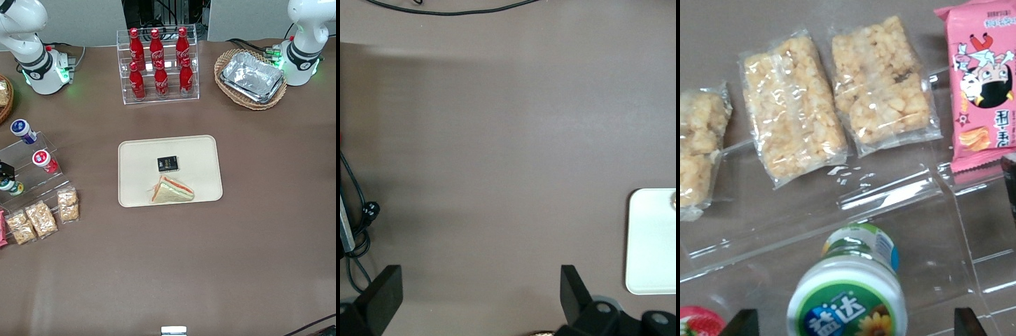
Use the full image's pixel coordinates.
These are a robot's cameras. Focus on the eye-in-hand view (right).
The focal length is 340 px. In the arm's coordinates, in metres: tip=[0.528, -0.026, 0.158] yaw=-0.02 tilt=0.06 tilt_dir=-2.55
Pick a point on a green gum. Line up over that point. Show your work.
Green gum: pixel (848, 314)
Going straight down, the gripper lands at: (859, 312)
Gap right in the picture ≈ -0.005 m
Gap up in the picture ≈ 0.001 m
Picture right, in the arm's axes = (cos(yaw), sin(yaw)) = (cos(-0.02), sin(-0.02)) = (1.000, -0.020)
Picture up, in the arm's axes = (-sin(yaw), cos(yaw)) = (0.020, 1.000)
Move = gap right * picture right + gap up * picture up = -0.005 * (1.000, -0.020) + 0.001 * (0.020, 1.000) = (-0.005, 0.001) m
New position = tip + move = (0.528, -0.026) + (-0.005, 0.001) = (0.523, -0.025) m
Length of the move = sqrt((-0.005)^2 + 0.001^2) = 0.005 m
Lined up already (within 0.02 m)? 0.005 < 0.02, so yes
